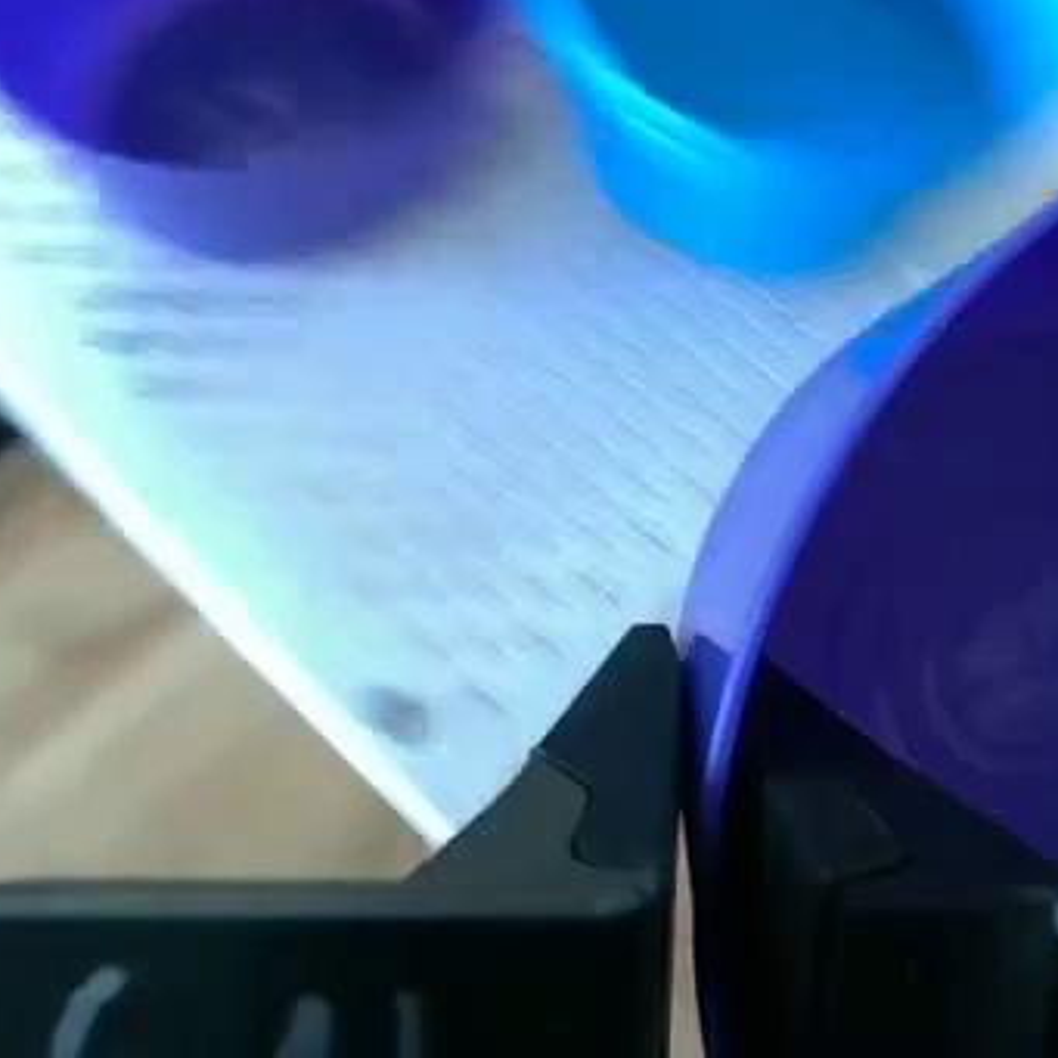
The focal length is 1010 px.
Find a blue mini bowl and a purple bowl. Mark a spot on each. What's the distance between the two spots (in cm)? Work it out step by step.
Blue mini bowl: pixel (798, 76), depth: about 24.8 cm
Purple bowl: pixel (240, 69), depth: about 24.0 cm
Difference across the image: about 13.6 cm
Depth difference = 24.8 - 24.0 = 0.8 cm
Distance = sqrt(difference across the image^2 + depth difference^2) = sqrt(13.6^2 + 0.8^2) = 13.6 cm
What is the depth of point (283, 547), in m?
0.206
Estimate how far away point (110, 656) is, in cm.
34.6
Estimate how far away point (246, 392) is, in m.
0.218
